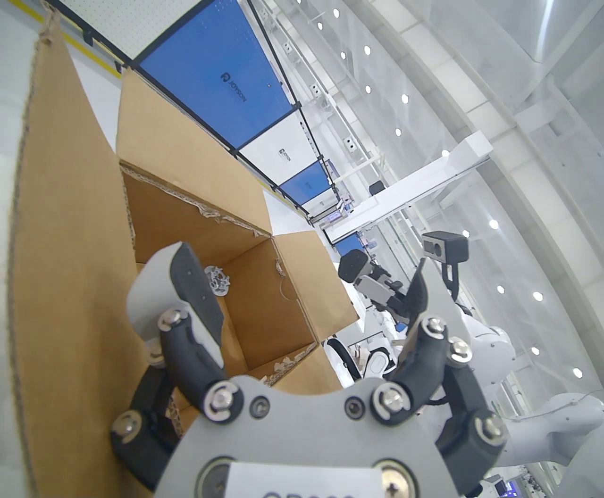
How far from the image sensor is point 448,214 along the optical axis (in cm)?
635.1

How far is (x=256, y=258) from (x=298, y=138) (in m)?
3.515

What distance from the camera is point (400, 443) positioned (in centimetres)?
5.0

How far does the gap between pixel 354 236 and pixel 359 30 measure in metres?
5.399

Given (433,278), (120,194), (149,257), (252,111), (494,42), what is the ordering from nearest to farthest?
1. (433,278)
2. (120,194)
3. (149,257)
4. (252,111)
5. (494,42)

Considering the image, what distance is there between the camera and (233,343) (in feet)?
1.419

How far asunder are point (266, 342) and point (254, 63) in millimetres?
2735

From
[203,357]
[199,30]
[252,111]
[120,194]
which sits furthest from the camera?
[252,111]

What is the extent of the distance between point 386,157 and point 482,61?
9.710 ft

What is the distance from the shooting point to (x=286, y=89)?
265.3cm

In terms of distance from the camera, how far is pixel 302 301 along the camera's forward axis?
431 millimetres

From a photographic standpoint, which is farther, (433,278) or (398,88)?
(398,88)

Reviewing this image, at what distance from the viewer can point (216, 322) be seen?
9.7cm

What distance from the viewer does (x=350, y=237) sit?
6645 mm

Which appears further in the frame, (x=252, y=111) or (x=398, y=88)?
(x=398, y=88)

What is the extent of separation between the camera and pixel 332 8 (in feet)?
18.316

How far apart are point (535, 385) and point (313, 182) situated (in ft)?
25.591

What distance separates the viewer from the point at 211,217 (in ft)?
1.046

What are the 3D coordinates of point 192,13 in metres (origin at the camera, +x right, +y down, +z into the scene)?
(-0.896, -1.817, 1.587)

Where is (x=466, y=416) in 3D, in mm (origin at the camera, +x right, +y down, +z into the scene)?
(48, 51, 64)

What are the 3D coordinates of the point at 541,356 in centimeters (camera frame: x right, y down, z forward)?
(592.7, 272.2, 517.7)

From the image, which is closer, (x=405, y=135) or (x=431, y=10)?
(x=431, y=10)

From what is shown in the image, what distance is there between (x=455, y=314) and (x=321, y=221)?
6.687 meters
